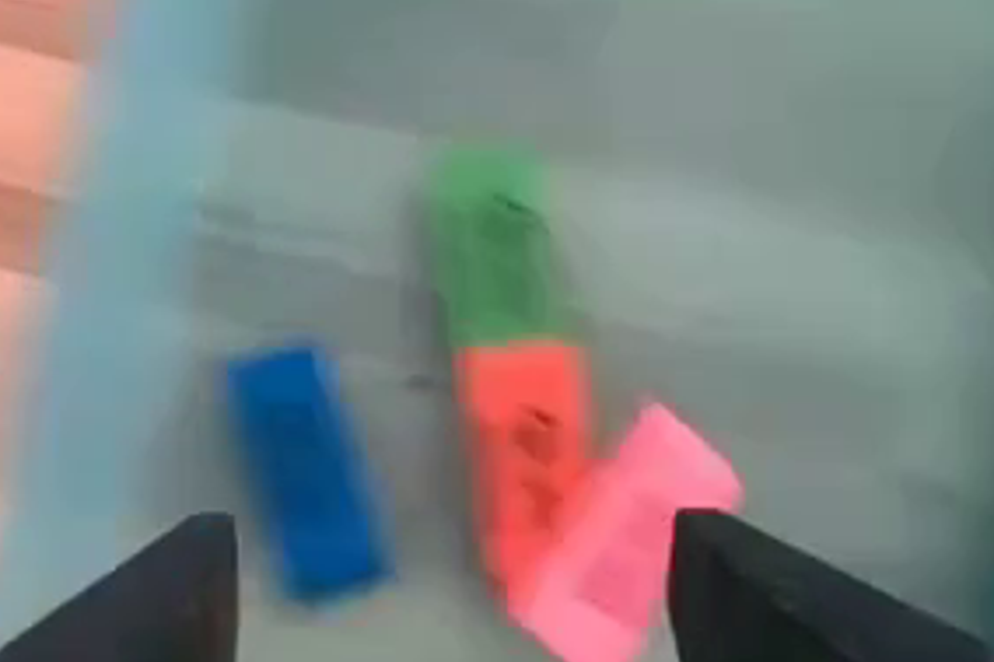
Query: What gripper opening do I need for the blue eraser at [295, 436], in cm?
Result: 2.1
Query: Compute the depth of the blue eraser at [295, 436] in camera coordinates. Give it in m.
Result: 0.216
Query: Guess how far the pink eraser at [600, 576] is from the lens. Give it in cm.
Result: 21.4
